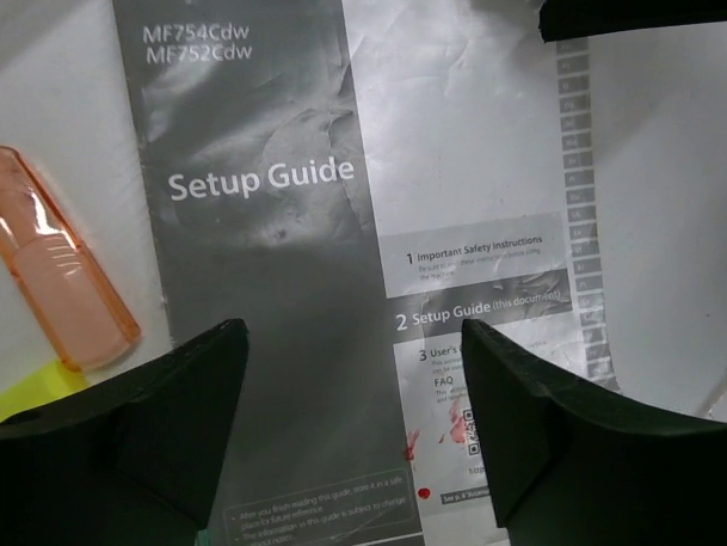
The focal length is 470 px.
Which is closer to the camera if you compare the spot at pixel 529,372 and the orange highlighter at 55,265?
The spot at pixel 529,372
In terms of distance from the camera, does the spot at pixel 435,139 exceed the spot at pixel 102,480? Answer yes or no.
Yes
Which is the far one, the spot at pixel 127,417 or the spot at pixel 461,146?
The spot at pixel 461,146
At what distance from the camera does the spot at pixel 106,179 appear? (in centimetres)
Around 18 centimetres
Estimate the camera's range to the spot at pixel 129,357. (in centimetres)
Around 18 centimetres
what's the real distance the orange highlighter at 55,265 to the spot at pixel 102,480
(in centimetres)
Around 12 centimetres
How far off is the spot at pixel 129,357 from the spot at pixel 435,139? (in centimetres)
Around 15 centimetres
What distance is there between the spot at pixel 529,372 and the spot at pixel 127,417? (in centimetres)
Around 8 centimetres
